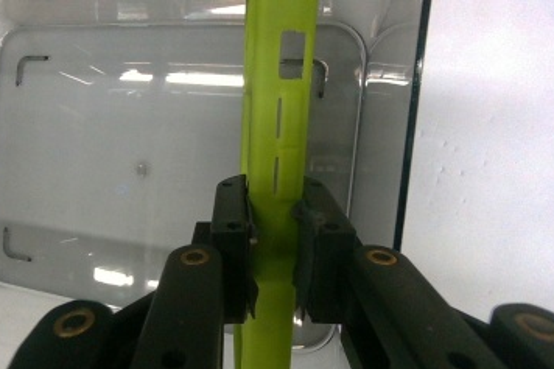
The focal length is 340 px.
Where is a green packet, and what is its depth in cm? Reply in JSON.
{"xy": [277, 140], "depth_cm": 8.7}
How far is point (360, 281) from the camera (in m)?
0.068
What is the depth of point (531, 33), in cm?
14.5
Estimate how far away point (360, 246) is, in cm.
7.6
